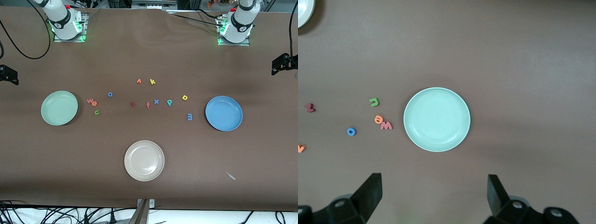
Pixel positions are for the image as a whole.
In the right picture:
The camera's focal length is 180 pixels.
Compute the distance from the fingertips to the pale green plate at (437, 119). Answer in mm.
roughly 398 mm
